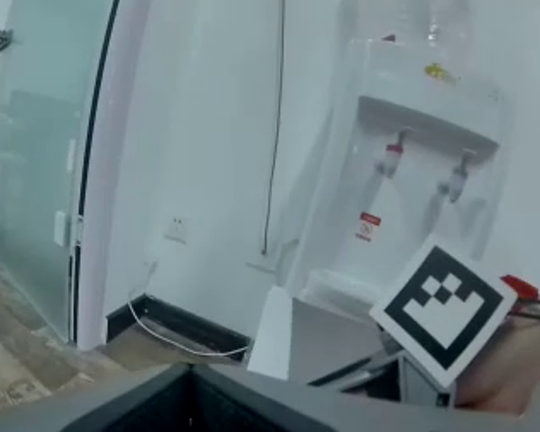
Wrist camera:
**Question:** I want to know how far the spot at (316, 69) is from the camera.
a) 0.32 m b) 0.67 m c) 0.46 m
**Answer:** b

**Question:** Along the viewing direction, how far away is the spot at (43, 304)?
a) 0.57 m b) 1.07 m c) 0.30 m
**Answer:** a

**Question:** Depth check: which is nearer the camera, the spot at (142, 296) or the spot at (159, 350)?
a) the spot at (142, 296) b) the spot at (159, 350)
**Answer:** b

**Question:** Is the spot at (207, 251) less than 1 m away from where the picture was taken?
a) Yes b) No
**Answer:** a

**Question:** For this image, determine the depth of the spot at (125, 330).
a) 0.46 m b) 0.70 m c) 1.06 m
**Answer:** b

**Question:** Estimate the real-world distance between the spot at (245, 23) and the spot at (207, 251).
a) 0.69 m b) 0.47 m
**Answer:** a

**Question:** Give me the depth of the spot at (245, 23).
a) 1.96 m b) 0.39 m c) 0.67 m d) 1.14 m
**Answer:** c

